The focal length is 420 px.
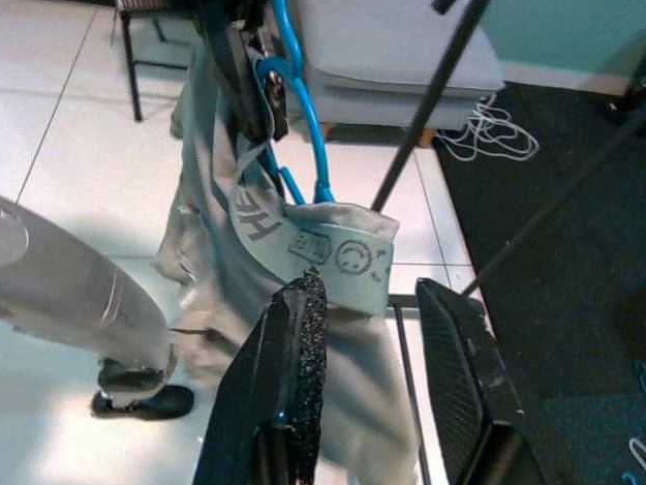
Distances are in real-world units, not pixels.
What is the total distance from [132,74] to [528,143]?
125.2 cm

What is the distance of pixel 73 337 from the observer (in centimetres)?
39.5

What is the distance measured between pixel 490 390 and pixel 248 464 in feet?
0.138

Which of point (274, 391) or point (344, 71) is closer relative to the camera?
point (274, 391)

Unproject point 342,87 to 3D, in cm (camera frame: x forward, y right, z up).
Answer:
(101.6, 4.8, 38.0)

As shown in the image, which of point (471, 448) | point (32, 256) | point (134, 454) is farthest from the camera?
point (134, 454)

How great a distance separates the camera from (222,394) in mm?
77

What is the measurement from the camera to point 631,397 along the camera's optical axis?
3.258 feet

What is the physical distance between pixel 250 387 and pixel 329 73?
97.9 cm

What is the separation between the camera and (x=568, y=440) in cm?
92.8

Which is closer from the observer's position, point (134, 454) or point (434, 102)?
point (434, 102)

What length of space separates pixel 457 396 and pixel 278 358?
0.035m

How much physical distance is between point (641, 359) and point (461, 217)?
570 mm

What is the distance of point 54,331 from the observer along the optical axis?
372 mm

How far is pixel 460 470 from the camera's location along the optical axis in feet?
0.252

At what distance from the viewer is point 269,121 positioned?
0.641 ft

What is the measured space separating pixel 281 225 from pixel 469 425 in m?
0.119

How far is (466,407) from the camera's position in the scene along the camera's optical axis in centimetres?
7.5

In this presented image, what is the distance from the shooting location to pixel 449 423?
8.4 centimetres

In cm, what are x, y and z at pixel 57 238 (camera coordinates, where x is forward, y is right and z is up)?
(33.9, -21.8, 0.3)

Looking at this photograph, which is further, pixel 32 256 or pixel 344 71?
pixel 344 71

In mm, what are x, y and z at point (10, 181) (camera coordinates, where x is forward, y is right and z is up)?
(1008, -762, 149)

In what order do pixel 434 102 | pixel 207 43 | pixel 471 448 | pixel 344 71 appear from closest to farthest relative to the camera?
pixel 471 448 < pixel 207 43 < pixel 434 102 < pixel 344 71
